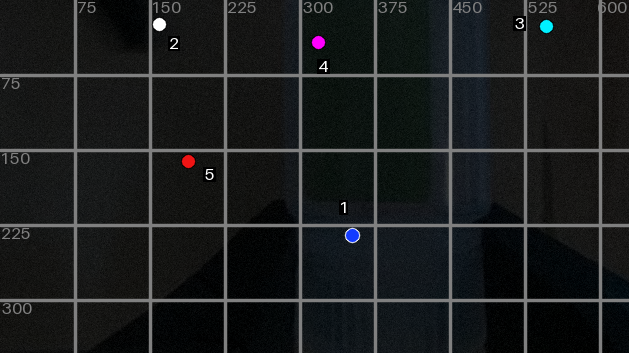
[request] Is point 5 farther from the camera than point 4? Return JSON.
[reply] {"estimate": true}
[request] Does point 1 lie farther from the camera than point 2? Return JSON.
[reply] {"estimate": false}
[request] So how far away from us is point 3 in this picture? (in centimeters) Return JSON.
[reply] {"estimate_cm": 13.3}
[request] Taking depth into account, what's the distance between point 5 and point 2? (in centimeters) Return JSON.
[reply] {"estimate_cm": 2.8}
